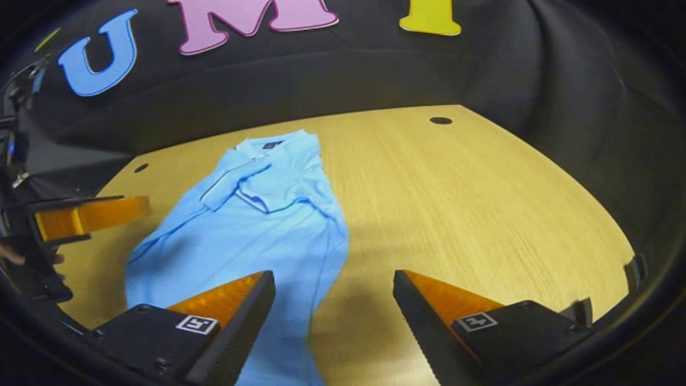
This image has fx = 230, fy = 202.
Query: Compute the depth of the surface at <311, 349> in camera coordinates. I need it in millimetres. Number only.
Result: 157
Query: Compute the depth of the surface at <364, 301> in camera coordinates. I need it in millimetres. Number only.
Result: 198
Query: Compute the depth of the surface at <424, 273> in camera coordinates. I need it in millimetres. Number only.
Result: 214
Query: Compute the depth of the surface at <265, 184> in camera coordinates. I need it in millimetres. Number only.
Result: 371
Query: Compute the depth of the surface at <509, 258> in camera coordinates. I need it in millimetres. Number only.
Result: 199
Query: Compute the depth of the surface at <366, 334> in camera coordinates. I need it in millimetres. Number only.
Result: 168
